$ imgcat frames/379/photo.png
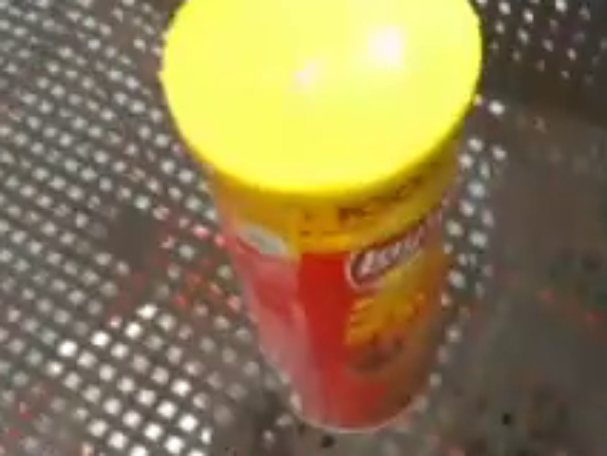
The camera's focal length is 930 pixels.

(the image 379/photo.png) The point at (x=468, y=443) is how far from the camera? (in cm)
39.7
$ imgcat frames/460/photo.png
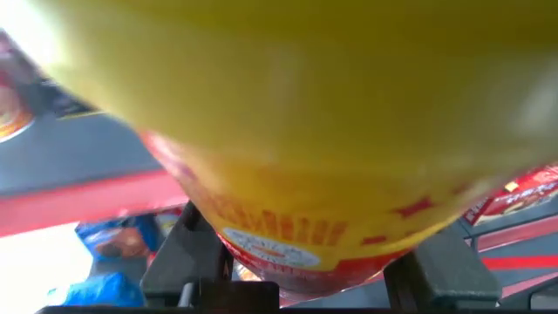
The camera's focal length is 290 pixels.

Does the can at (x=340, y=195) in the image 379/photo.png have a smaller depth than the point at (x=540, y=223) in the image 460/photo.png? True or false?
true
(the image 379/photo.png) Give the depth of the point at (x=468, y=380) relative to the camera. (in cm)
40.6
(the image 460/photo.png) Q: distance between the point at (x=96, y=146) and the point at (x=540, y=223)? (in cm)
102.0
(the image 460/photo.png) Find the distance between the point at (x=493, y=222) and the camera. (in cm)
73.4
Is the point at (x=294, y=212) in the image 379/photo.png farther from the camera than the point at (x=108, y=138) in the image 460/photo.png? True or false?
false
